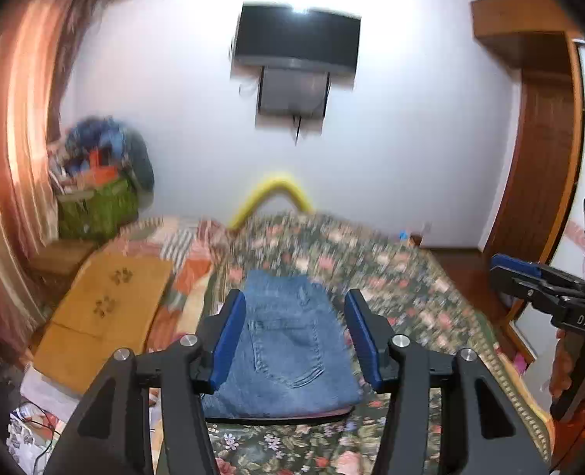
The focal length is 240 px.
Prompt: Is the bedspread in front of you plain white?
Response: No, the bedspread has a colorful floral pattern.

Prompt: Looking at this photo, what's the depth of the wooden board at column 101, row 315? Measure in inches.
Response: The wooden board at column 101, row 315 sits about 18.0 inches away.

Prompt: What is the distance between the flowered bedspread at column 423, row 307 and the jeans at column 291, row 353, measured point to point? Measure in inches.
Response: The distance is about 14.0 inches.

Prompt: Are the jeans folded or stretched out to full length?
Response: Folded

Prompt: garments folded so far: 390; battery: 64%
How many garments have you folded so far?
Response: I have folded 390 garments so far.

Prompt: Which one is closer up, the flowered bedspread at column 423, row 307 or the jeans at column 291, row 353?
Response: That would be the jeans.

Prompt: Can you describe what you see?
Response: I see a bedroom with a pair of blue jeans lying on a patterned bed, two dark screens on the far wall, and black gripper fingers in the foreground.

